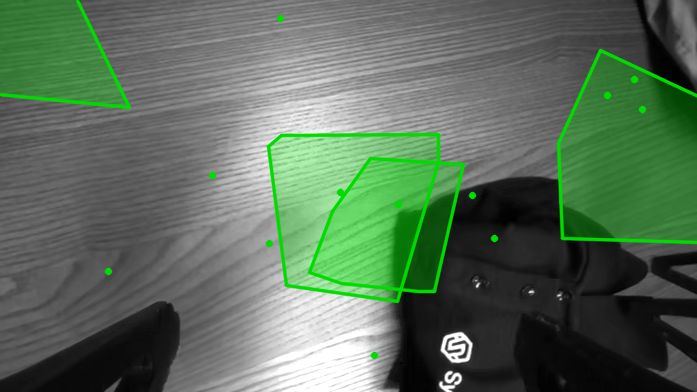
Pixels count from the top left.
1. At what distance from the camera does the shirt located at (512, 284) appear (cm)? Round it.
25
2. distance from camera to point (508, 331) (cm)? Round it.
26
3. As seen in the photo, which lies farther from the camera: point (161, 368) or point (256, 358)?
point (256, 358)
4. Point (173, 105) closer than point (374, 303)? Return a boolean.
True
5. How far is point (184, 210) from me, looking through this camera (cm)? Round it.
26
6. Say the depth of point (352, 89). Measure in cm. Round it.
29
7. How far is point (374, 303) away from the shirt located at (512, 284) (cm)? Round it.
12
